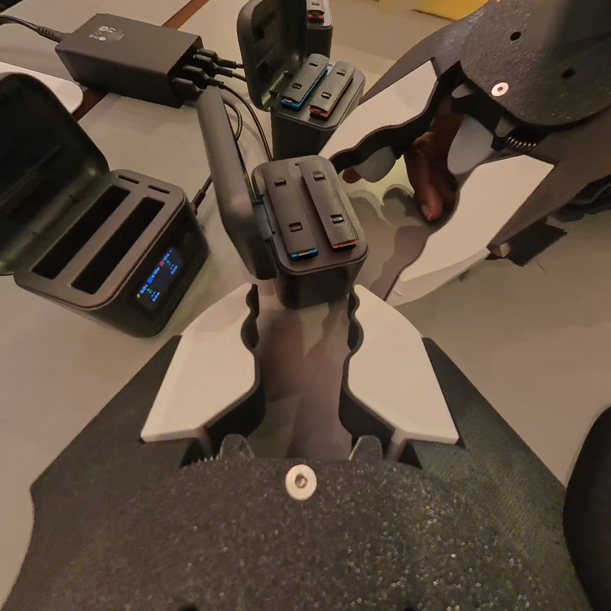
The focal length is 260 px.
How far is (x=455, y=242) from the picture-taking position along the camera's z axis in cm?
12.5

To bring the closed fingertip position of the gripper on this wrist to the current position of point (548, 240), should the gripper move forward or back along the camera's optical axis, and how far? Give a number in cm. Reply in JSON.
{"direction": "forward", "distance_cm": 5.3}

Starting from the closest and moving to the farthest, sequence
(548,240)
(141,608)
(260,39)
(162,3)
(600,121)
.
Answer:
(141,608), (600,121), (260,39), (548,240), (162,3)

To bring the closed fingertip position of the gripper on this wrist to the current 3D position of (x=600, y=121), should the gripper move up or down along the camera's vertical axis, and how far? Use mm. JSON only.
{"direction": "up", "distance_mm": 65}

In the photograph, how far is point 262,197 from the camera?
131 mm

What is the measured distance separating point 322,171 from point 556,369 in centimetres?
18.7

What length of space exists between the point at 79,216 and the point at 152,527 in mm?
140

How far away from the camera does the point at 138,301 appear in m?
0.12

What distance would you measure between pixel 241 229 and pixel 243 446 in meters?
0.06

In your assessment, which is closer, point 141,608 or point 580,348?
point 141,608

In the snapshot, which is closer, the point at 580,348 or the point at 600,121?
the point at 600,121

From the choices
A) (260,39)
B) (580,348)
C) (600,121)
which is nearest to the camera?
(600,121)

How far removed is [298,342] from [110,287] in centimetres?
9.7

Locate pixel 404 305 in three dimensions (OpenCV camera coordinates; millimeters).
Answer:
(66, 0, 171)

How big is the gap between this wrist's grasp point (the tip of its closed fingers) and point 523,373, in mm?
145

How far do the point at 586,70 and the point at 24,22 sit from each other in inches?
16.54

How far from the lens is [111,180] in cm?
13.3

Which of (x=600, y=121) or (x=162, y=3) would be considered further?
(x=162, y=3)

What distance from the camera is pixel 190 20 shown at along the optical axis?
0.970 feet

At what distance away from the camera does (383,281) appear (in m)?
0.18

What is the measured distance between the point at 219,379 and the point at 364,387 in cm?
4.2

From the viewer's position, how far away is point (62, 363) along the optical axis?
142 millimetres

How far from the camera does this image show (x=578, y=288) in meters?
0.18

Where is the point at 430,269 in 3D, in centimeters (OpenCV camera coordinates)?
(6.3, -1.8, 12.9)

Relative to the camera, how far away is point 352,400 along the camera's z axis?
6.9 centimetres

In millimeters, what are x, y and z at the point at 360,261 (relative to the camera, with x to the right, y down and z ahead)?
(26, -21, 123)

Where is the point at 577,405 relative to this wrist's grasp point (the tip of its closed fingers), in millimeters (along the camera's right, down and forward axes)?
(163, 69, 9)
